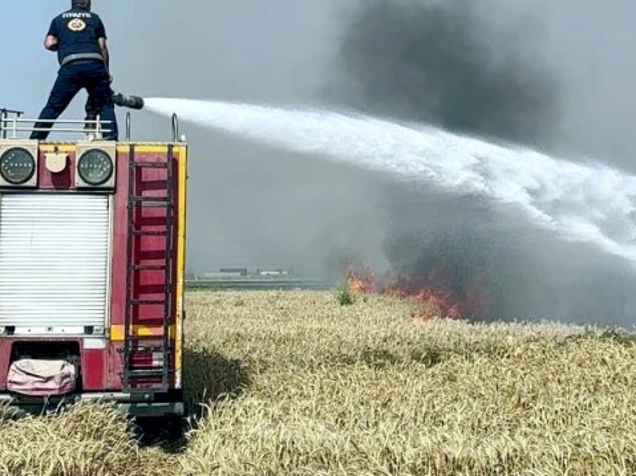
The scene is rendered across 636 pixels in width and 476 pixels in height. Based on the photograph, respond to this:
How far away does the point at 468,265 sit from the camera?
109ft

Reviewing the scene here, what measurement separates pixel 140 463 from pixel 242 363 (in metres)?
5.87

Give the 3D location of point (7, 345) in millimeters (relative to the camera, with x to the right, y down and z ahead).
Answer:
(-3152, 1091, 10083)

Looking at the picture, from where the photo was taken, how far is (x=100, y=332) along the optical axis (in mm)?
10196

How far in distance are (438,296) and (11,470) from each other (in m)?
27.2

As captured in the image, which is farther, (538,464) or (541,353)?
(541,353)

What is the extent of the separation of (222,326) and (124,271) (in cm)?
1299

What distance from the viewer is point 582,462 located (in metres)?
7.39

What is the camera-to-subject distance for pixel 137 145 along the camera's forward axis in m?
10.3

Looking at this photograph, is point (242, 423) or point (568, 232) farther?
point (568, 232)

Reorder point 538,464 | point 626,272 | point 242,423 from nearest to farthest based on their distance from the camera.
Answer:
1. point 538,464
2. point 242,423
3. point 626,272

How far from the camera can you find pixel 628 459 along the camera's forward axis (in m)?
7.43

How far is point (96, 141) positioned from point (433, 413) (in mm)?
4492

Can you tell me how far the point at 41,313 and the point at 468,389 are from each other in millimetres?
4937

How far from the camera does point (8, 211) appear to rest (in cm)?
1016

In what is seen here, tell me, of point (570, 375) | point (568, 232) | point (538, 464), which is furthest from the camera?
point (568, 232)

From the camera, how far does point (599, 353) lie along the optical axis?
13760 millimetres

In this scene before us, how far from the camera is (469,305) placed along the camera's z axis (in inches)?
1290

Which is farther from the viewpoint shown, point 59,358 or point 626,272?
point 626,272

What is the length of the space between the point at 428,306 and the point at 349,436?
2435cm

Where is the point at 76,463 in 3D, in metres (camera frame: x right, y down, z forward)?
(-1.91, 1.78, 7.81)

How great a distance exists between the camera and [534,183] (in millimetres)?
22561

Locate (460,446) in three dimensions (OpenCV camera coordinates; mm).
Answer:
(1113, 1633, 7809)
